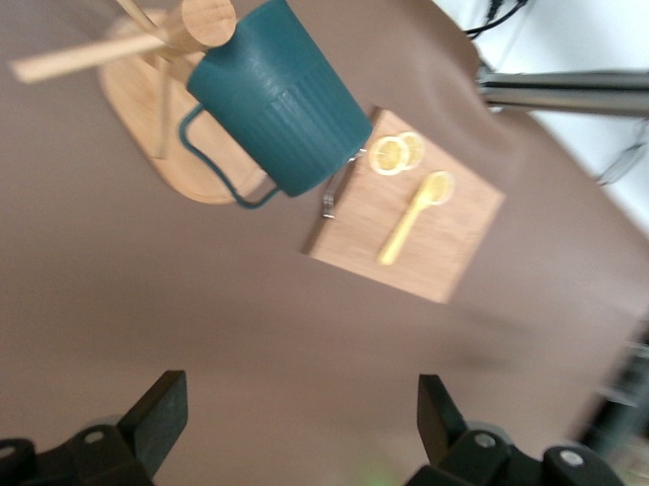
* **point (502, 198) camera distance:** 0.759 m.
* **point (442, 222) depth (from camera):** 0.693 m.
* **distance from camera to point (601, 368):** 1.338 m.
